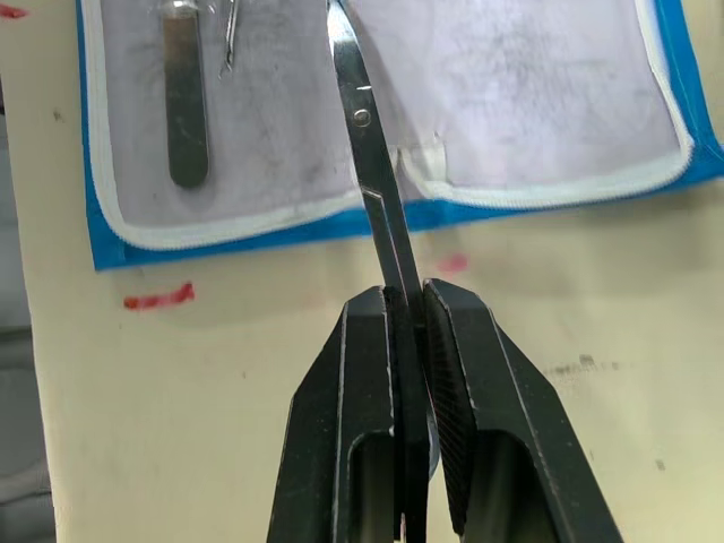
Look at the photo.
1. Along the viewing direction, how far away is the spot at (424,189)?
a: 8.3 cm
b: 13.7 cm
b
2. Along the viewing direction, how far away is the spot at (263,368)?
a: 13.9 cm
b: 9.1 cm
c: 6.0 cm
a
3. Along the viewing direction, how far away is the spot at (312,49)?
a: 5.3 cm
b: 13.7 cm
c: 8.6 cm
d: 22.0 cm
b
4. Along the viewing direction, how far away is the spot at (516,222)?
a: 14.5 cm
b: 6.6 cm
a
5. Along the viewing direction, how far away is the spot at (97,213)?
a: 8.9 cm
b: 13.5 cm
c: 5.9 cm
b
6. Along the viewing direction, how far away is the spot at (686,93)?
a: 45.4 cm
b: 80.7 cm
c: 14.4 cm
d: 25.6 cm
c
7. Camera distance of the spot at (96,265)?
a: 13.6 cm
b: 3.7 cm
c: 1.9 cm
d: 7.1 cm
a
